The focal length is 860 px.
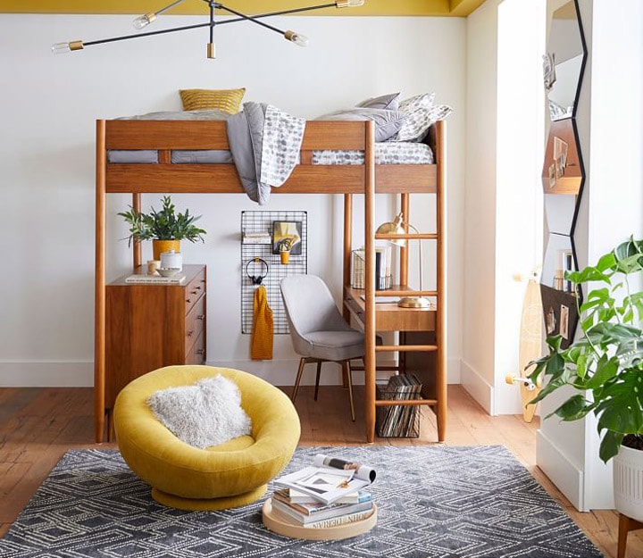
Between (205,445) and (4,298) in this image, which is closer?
(205,445)

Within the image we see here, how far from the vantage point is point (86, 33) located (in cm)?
580

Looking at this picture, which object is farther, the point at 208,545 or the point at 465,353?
the point at 465,353

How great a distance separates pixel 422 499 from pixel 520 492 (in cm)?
45

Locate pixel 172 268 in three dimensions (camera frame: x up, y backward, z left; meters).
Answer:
(0.06, -4.77, 0.82)

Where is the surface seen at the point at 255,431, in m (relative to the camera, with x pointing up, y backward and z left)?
(-0.66, -3.74, 0.29)

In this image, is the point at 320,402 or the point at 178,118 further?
the point at 320,402

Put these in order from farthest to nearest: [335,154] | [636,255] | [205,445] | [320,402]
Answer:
[320,402] > [335,154] > [205,445] > [636,255]

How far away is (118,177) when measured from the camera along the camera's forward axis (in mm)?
4453

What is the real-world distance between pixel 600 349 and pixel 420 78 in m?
3.19

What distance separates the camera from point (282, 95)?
19.4 feet

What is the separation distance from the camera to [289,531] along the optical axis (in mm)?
3258

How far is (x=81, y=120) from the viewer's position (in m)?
5.84

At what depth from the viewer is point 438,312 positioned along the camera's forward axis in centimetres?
460

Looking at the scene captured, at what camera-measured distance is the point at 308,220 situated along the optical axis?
6.01 meters

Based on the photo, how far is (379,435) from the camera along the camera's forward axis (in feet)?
15.6

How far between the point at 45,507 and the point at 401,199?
3.13 metres

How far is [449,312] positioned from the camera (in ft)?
19.9

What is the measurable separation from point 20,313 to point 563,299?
3819mm

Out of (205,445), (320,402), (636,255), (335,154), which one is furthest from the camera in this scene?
(320,402)

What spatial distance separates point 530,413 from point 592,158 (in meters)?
1.98

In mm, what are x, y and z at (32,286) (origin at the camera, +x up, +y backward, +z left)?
(-49, -5922, 1991)

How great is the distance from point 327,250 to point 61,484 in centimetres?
273
